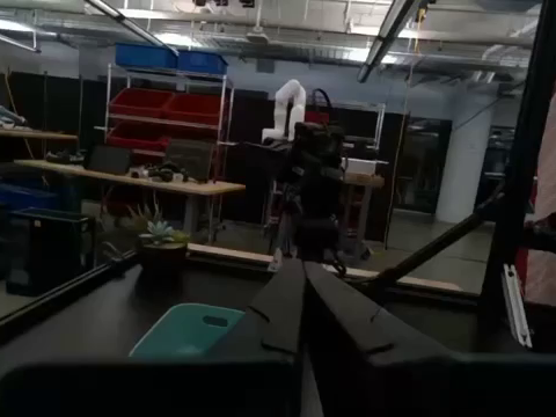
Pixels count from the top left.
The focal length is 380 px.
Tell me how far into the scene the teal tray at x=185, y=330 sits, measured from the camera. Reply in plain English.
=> The teal tray at x=185, y=330 appears at a camera distance of 0.47 m.
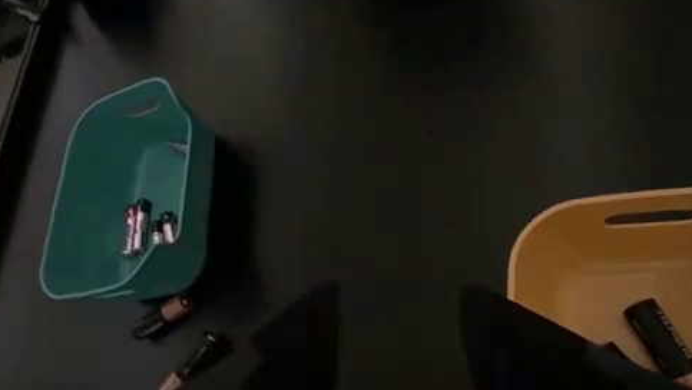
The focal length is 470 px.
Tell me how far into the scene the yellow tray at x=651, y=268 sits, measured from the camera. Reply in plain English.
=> The yellow tray at x=651, y=268 appears at a camera distance of 0.21 m.
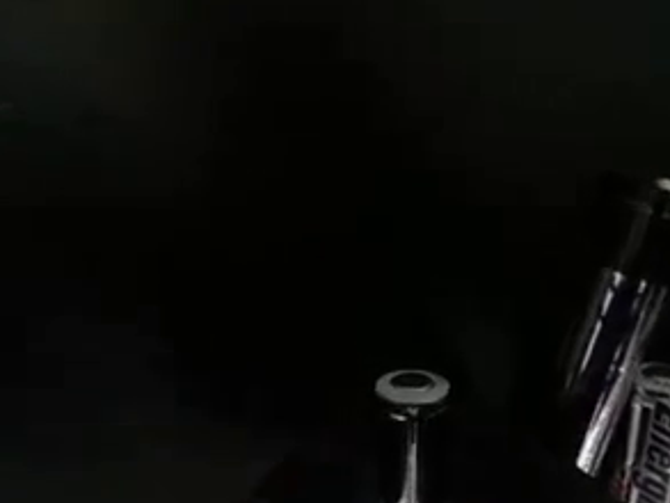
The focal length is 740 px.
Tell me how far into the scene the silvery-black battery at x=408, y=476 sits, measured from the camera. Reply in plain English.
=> The silvery-black battery at x=408, y=476 appears at a camera distance of 0.09 m.
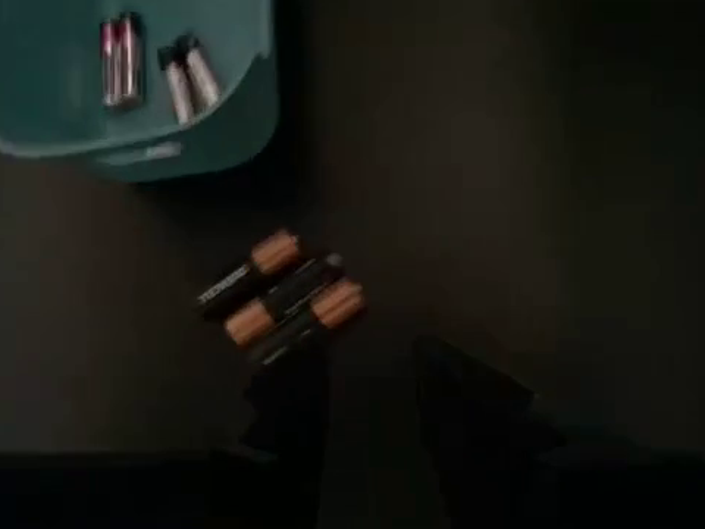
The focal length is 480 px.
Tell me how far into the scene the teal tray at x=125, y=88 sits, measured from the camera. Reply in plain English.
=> The teal tray at x=125, y=88 appears at a camera distance of 0.21 m.
